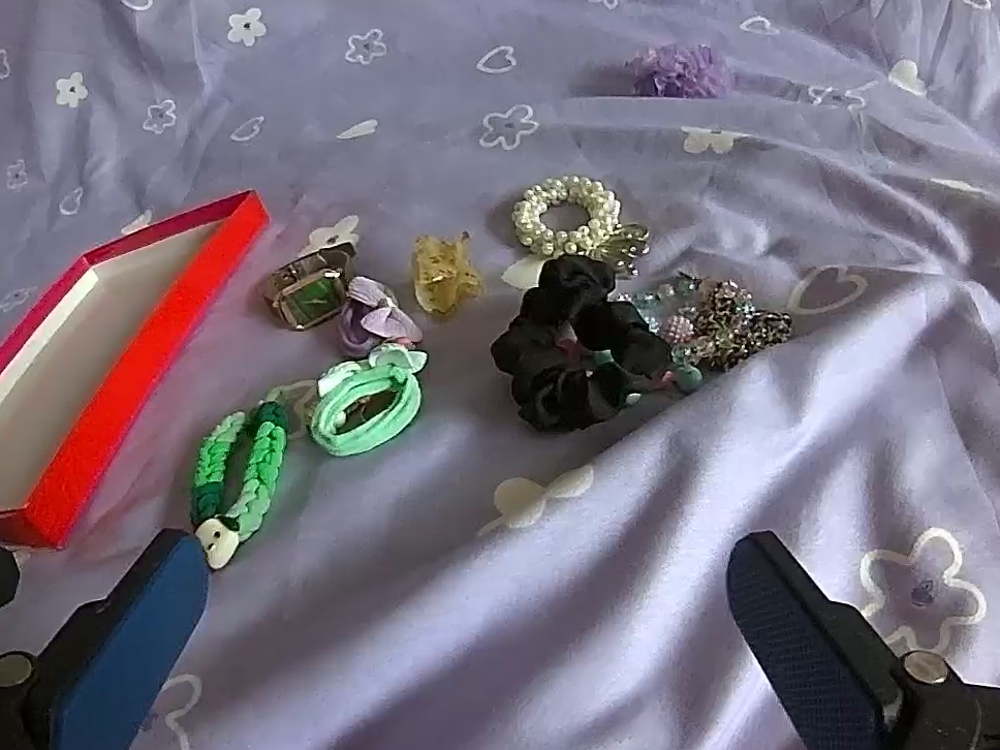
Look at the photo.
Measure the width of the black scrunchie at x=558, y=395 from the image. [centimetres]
Something like 5.3 cm.
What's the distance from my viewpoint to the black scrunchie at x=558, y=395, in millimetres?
The camera is 218 mm from the black scrunchie at x=558, y=395.
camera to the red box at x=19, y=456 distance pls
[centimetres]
32.8 cm or so.
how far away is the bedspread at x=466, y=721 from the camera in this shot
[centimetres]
Around 14.3 cm.
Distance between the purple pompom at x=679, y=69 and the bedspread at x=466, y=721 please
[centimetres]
Straight line: 41.2 cm.
